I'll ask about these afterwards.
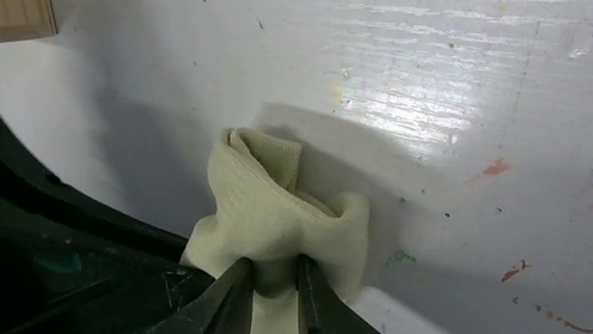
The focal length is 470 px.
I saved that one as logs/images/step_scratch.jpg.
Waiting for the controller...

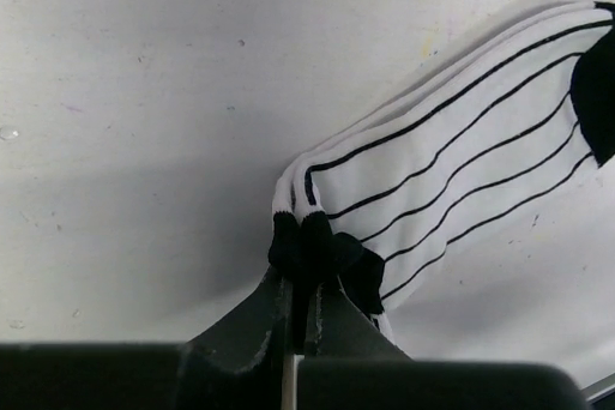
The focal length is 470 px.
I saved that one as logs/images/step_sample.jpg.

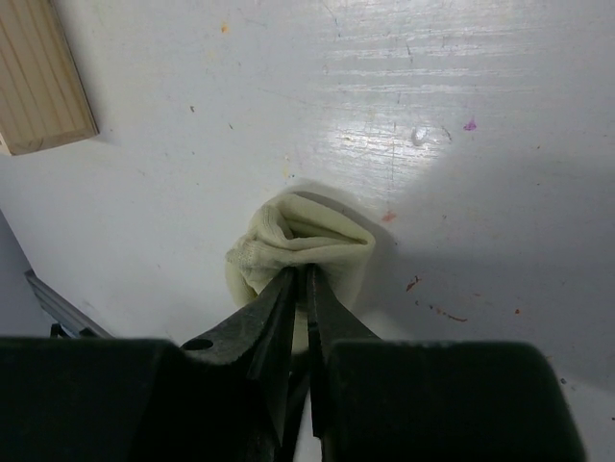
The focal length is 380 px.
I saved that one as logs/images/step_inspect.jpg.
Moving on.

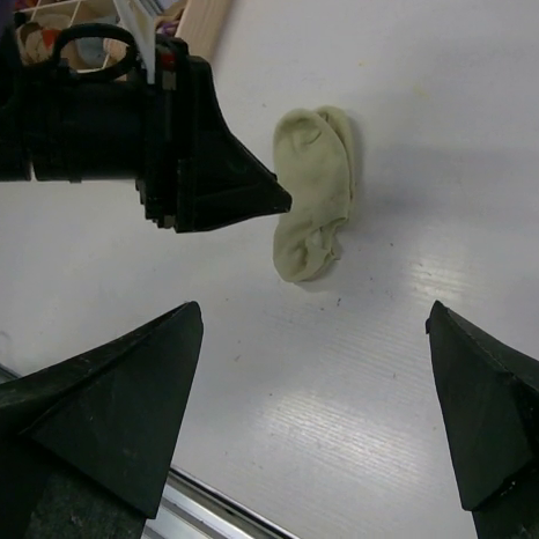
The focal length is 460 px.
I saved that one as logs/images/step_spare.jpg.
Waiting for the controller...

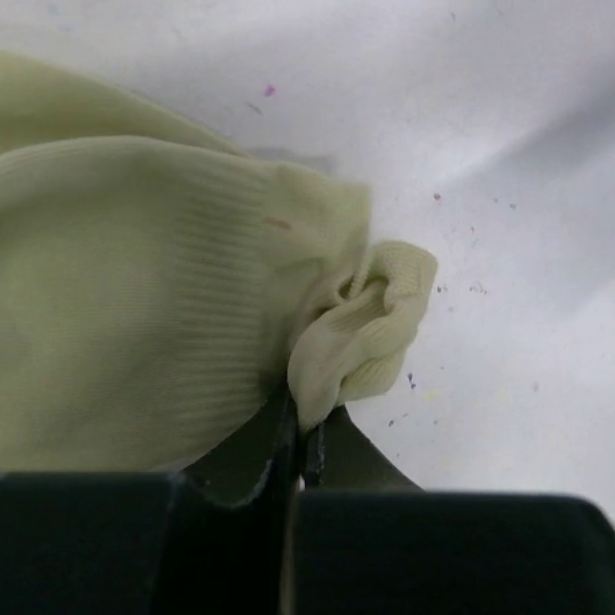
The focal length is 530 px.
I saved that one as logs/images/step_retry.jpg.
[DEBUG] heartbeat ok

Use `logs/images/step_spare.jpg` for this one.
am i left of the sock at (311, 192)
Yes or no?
No

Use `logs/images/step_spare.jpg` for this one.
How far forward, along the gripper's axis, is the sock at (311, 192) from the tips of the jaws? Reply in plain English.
Along the tool axis, the sock at (311, 192) sits beyond the tool tip by 8.9 inches.

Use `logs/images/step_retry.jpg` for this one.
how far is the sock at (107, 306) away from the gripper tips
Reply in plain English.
The Euclidean distance from the gripper fingertips to the sock at (107, 306) is 2.3 inches.

